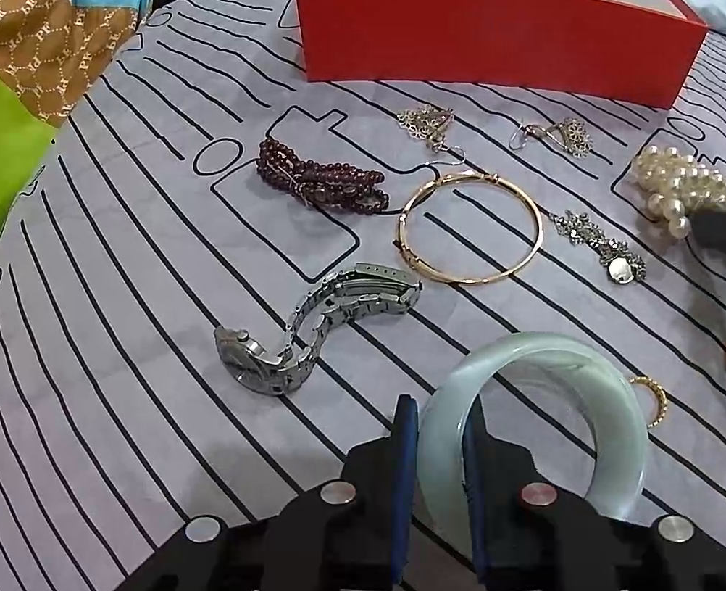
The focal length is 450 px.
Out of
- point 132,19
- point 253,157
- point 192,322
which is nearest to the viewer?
point 192,322

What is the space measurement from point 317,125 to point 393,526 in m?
0.196

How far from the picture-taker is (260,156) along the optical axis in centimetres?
19.7

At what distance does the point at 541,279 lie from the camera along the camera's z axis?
6.44 inches

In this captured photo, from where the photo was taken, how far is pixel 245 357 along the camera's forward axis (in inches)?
5.59

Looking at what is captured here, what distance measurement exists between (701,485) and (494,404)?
86mm

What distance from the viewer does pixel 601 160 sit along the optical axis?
0.632ft

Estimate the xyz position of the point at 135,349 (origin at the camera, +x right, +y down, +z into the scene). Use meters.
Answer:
(-0.092, 0.021, 0.161)

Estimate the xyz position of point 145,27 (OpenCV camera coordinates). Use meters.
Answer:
(-0.204, -0.232, 0.311)

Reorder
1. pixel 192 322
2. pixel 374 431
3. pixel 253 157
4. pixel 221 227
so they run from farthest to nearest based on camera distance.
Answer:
pixel 253 157 → pixel 221 227 → pixel 192 322 → pixel 374 431

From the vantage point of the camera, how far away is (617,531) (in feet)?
0.199

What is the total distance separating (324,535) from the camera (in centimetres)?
6.5

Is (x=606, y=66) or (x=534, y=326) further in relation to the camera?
(x=606, y=66)

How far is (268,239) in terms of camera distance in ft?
0.596

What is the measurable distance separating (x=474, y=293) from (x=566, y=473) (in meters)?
0.074

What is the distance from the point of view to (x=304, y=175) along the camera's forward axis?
187mm

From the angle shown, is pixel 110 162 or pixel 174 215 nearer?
pixel 174 215

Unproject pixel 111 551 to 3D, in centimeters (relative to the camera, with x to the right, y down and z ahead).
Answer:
(-9.6, 9.1, 12.4)

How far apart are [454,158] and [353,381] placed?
113 mm

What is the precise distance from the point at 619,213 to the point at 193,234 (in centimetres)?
19.0

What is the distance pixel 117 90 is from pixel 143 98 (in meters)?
0.040

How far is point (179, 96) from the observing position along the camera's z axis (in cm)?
24.2

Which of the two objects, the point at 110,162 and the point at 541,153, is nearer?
the point at 541,153
